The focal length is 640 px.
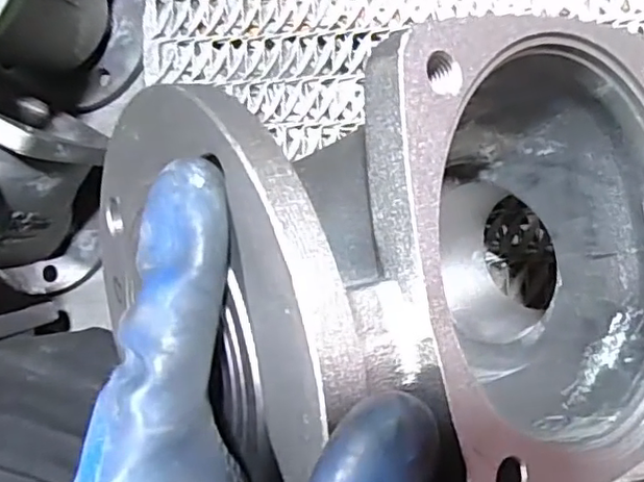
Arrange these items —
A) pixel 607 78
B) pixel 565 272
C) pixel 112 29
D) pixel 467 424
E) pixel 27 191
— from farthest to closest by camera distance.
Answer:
1. pixel 112 29
2. pixel 27 191
3. pixel 565 272
4. pixel 607 78
5. pixel 467 424

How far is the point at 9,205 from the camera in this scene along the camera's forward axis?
0.527m

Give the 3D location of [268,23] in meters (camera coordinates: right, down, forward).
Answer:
(-0.034, -0.144, 0.424)

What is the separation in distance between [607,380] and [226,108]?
0.591ft

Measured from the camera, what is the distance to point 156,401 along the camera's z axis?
0.169m

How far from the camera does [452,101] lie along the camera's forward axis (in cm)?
17.3

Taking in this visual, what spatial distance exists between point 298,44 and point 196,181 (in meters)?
0.267

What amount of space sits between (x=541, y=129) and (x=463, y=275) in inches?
4.64

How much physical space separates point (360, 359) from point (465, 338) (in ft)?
0.613

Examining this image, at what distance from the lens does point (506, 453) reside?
0.175 meters

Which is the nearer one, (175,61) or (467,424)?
(467,424)

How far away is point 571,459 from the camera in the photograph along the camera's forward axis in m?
0.193

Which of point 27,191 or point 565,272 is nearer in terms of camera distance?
point 565,272

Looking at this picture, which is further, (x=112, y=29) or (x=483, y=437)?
(x=112, y=29)

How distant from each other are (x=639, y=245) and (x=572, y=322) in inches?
1.87

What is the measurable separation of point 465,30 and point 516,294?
252 mm

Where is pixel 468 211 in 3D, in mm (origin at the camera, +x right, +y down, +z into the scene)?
(85, -17, 359)

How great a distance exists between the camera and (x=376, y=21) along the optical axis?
0.409 metres

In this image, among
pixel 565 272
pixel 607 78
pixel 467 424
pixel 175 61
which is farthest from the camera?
pixel 175 61

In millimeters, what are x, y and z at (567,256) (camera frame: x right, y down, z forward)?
(114, 7, 285)

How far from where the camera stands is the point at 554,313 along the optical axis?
0.292 m

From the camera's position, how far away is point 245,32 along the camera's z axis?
427mm

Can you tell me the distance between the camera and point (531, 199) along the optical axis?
0.290m
